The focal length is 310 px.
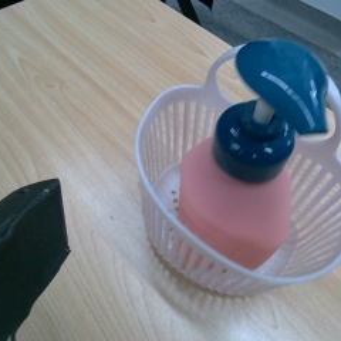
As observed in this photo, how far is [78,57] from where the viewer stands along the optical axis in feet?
1.195

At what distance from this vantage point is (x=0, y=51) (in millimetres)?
368

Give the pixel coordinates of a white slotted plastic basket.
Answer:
(165,235)

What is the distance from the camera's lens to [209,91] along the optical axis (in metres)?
0.202

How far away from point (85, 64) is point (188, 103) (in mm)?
192

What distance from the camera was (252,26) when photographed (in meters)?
1.399

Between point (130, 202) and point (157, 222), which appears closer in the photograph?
point (157, 222)

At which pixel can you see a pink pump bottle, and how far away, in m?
(236, 204), 0.154 m

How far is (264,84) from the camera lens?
10.0 cm

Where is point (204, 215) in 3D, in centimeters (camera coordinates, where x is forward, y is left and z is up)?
(16.4, -1.8, -2.4)

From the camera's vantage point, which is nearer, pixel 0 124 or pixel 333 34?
pixel 0 124

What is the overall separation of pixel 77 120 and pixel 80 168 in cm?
5.8

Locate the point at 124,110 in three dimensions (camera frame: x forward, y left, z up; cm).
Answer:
(32.1, 4.7, 6.2)

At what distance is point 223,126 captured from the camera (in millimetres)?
141

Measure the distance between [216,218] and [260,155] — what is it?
0.143 ft

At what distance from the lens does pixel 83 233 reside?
0.251 meters

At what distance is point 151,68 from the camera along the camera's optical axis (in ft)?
1.167

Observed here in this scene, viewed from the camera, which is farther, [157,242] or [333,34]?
[333,34]

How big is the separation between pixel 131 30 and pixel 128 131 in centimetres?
16.5
